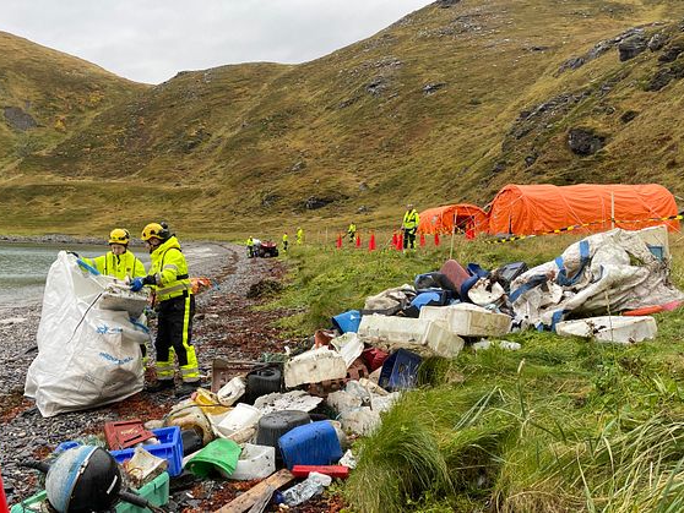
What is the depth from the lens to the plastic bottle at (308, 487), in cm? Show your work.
Edges: (280, 504), (326, 475)
True size parallel to the image plane ≈ 40.4 cm
Size in pixels = √((326 − 280)² + (504 − 475)²) = 54 px
Focal length ≈ 570 px
Depth = focal length × true size / size in pixels = 570 × 40.4 / 54 = 426.4 cm
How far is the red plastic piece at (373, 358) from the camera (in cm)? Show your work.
Edges: (360, 355), (388, 355)
True size parallel to the image plane ≈ 31.7 cm
Size in pixels = 388 − 360 = 28 px
Depth = focal length × true size / size in pixels = 570 × 31.7 / 28 = 645.3 cm
